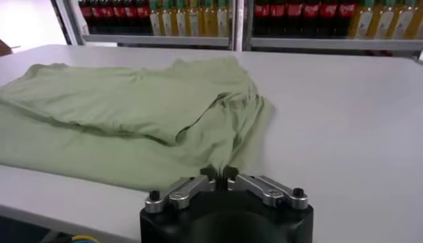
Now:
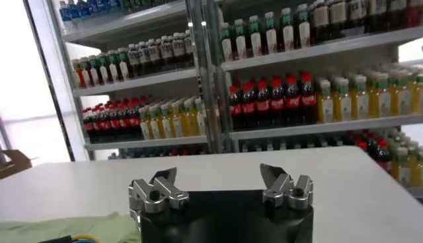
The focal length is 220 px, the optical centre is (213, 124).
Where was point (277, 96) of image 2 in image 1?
[312, 0]
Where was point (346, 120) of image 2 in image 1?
[379, 38]
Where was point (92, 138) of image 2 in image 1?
[91, 28]
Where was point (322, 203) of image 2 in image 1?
[387, 102]
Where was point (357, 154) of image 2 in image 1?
[411, 65]
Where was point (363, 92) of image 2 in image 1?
[409, 8]
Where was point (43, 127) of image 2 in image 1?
[18, 9]
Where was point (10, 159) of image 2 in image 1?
out of view
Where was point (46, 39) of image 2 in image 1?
out of view
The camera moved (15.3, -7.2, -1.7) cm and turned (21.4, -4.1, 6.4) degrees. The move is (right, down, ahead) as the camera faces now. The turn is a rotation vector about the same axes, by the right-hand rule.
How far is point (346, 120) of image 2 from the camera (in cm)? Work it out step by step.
In image 1: (379, 38)
Lens distortion: small
Without the rotation = (379, 38) rotated by (-21.4, 4.1, -6.4) degrees = (383, 104)
Parallax in x = 383 - 346 = 37 px
Pixels from centre = 383 - 213 = 170 px
Depth = (focal length · move right - pixels from centre · move ahead) / parallax = (220 · 15.3 - 170 · (-1.7)) / 37 = (3366 - (-289)) / 37 = 3655 / 37 = 98.8 cm
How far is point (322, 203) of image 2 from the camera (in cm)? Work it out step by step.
In image 1: (387, 102)
Lens distortion: small
Without the rotation = (387, 102) rotated by (-21.4, 4.1, -6.4) degrees = (418, 165)
Parallax in x = 418 - 322 = 96 px
Pixels from centre = 418 - 213 = 205 px
Depth = (focal length · move right - pixels from centre · move ahead) / parallax = (220 · 15.3 - 205 · (-1.7)) / 96 = (3366 - (-348.5)) / 96 = 3714.5 / 96 = 38.7 cm
